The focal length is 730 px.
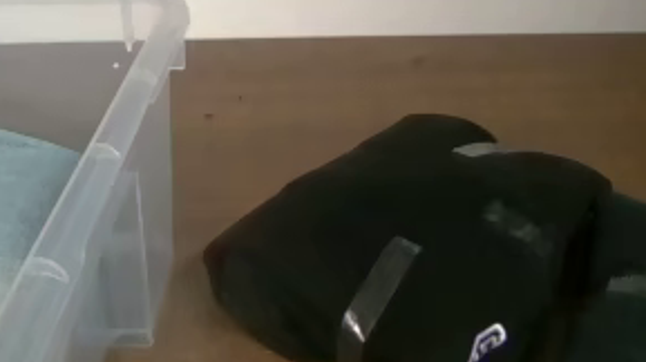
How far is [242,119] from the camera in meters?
0.504

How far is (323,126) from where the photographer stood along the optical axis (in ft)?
1.625

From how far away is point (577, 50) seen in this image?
1.991 feet

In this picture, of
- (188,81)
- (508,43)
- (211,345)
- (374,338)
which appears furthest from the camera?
(508,43)

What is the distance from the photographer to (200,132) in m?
0.489

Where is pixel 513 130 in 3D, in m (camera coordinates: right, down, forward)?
(0.130, -0.035, 0.495)

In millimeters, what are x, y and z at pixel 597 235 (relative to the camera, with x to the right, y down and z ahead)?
(129, 25, 343)

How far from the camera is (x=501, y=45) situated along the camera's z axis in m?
0.610

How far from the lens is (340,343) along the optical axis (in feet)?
0.968

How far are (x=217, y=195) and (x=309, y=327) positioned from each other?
5.80 inches

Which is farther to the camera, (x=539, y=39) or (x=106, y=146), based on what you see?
(x=539, y=39)

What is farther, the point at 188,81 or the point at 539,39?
the point at 539,39

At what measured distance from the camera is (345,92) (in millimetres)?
537

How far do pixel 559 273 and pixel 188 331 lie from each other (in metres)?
0.169

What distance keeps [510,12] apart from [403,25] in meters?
0.094

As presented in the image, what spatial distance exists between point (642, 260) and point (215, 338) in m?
0.194

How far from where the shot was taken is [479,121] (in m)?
0.503

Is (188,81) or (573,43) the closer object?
(188,81)

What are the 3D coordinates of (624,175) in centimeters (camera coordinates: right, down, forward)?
(18.6, -0.4, 44.9)

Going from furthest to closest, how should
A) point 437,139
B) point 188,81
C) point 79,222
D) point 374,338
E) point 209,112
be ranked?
point 188,81 > point 209,112 > point 437,139 > point 374,338 > point 79,222

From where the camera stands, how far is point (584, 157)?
1.527 feet

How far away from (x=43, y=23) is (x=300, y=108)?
0.219 m

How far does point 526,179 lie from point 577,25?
323 mm
